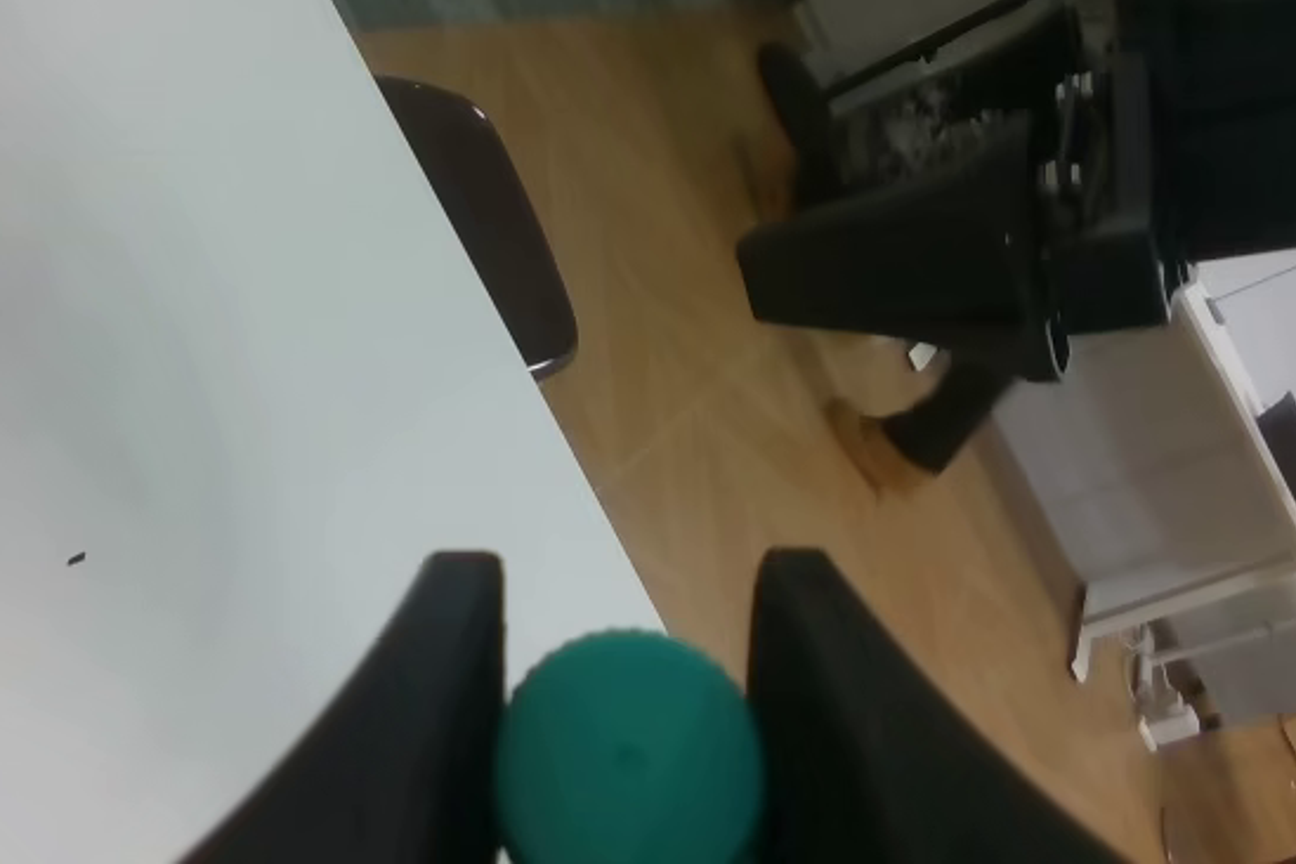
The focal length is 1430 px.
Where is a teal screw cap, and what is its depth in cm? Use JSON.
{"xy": [638, 792], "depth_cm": 10.1}
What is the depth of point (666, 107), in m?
2.987
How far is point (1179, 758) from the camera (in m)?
4.119
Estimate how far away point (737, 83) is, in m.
3.387
